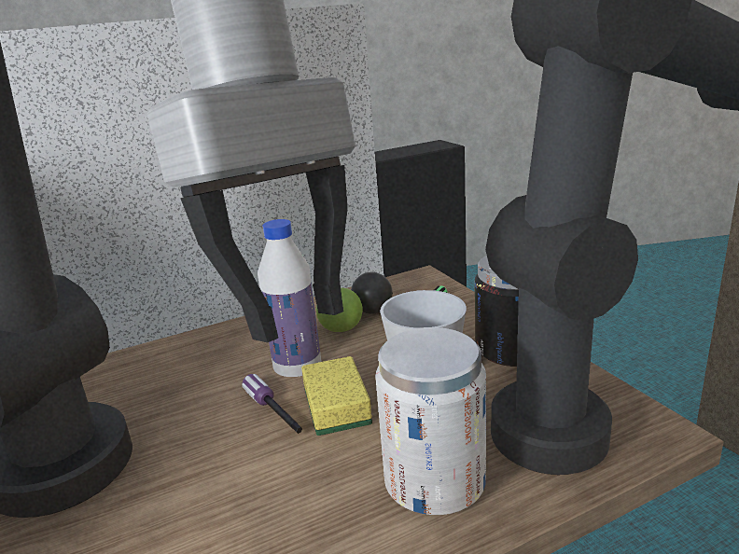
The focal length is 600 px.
From where the picture was taken, the bottle at (x=288, y=300) is about 65 cm away.
The distance between the lens and the sponge at (x=336, y=395) is 59 cm.
In camera coordinates, the jar at (x=432, y=420) has a depth of 44 cm.
The scene depth at the screwdriver at (x=267, y=398) is 63 cm.
Measured from the camera, the surface at (x=573, y=350) is 49 cm away.
The camera is separated from the surface at (x=529, y=508) by 48 cm.
Looking through the camera, the surface at (x=737, y=483) is about 172 cm away.
